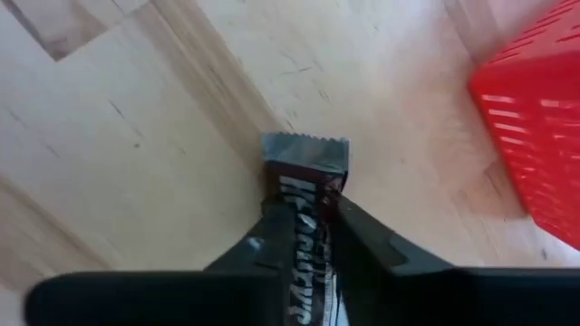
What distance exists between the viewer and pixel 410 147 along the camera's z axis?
0.371ft

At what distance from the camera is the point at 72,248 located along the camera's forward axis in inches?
3.41

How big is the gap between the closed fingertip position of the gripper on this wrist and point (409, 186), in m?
0.039

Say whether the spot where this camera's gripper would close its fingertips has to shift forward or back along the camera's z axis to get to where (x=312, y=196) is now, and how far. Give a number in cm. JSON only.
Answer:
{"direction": "back", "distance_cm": 1.7}

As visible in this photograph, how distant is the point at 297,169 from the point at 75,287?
6.3 centimetres

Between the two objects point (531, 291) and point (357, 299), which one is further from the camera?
point (357, 299)

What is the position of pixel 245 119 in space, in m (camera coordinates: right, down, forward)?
(-0.014, -0.013, 0.094)

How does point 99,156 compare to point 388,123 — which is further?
point 388,123

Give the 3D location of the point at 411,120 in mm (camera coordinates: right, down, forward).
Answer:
(47, -15, 111)

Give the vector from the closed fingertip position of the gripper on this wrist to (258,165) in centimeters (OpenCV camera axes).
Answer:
(-2.0, -1.7, -1.1)

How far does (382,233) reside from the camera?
76 millimetres

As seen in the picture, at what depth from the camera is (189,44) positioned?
86 millimetres

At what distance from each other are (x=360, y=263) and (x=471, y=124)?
8.4 centimetres

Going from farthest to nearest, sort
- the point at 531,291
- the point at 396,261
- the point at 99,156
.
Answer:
the point at 99,156 > the point at 396,261 > the point at 531,291

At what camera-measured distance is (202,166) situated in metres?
0.093

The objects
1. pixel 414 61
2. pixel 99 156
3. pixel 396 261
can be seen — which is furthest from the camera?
pixel 414 61

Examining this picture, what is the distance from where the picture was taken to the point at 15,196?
0.264 ft

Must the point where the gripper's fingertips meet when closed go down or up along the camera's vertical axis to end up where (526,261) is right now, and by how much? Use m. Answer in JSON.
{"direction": "down", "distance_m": 0.031}

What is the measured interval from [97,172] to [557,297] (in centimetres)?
10.2

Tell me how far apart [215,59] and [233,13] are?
0.048ft

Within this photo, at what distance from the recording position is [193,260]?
0.319 ft

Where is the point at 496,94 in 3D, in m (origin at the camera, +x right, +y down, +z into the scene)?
(0.078, -0.025, 0.109)

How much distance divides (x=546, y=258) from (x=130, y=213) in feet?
0.618

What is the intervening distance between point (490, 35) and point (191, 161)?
122 mm

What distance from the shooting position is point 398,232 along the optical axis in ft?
0.388

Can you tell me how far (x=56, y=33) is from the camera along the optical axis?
0.252 ft

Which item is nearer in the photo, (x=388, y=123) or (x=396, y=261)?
(x=396, y=261)
